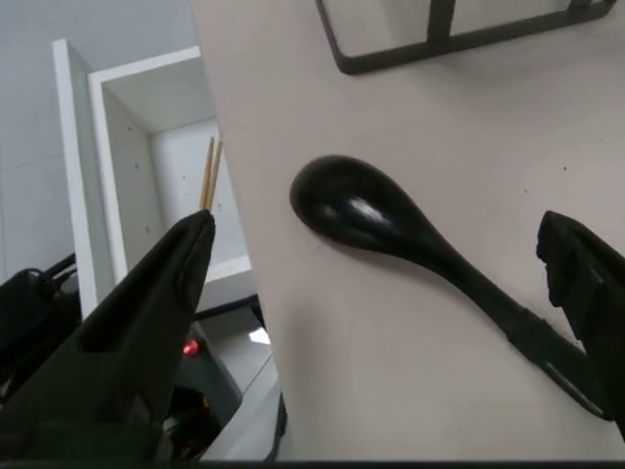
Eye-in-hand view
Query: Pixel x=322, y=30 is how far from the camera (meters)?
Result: 0.222 meters, roughly.
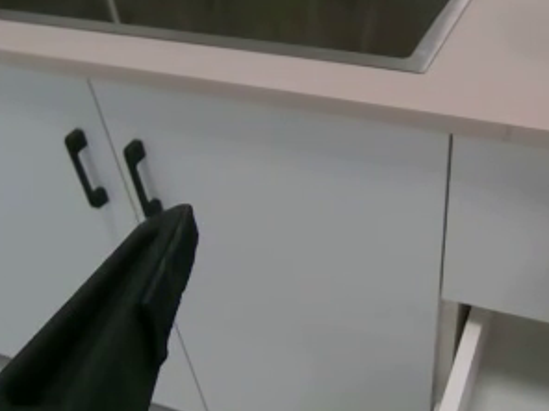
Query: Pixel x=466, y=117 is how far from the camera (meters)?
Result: 0.478 meters, roughly.
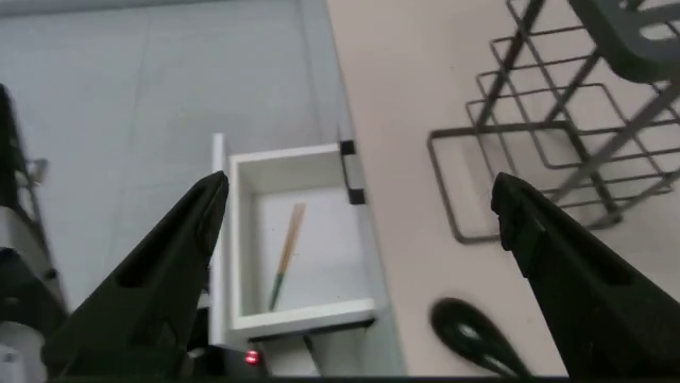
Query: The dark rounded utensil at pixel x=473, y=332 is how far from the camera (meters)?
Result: 0.246 meters, roughly.
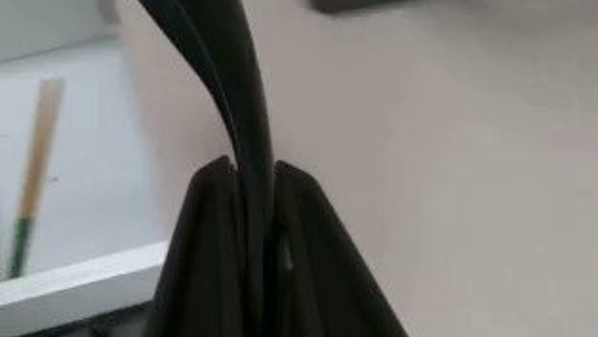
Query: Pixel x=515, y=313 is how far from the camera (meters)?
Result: 0.192 meters, roughly.
